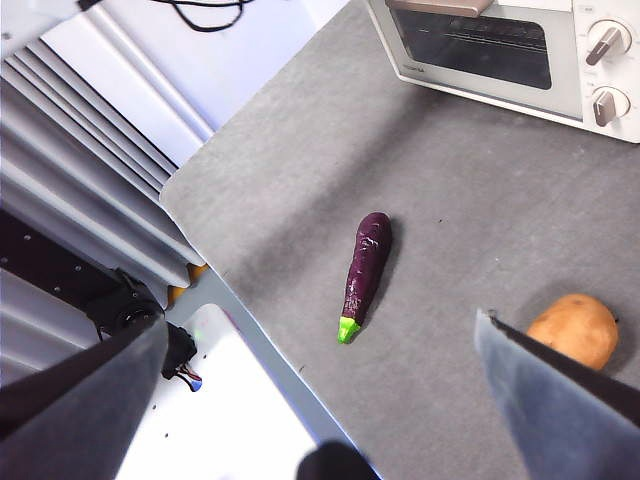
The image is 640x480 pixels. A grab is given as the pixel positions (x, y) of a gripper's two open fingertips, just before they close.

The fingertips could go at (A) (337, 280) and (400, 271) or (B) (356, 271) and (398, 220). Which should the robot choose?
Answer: A

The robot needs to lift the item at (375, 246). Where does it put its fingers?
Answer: [[346, 269], [393, 276]]

